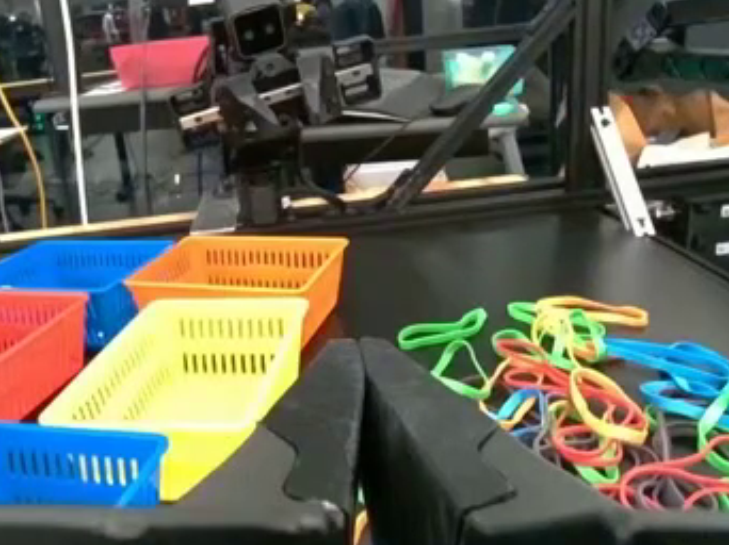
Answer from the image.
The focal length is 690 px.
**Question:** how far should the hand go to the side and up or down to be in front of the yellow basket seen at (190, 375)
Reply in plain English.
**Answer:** Jog 8.6 centimeters to the left and 19.3 centimeters down.

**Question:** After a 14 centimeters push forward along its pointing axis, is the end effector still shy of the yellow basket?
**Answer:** yes

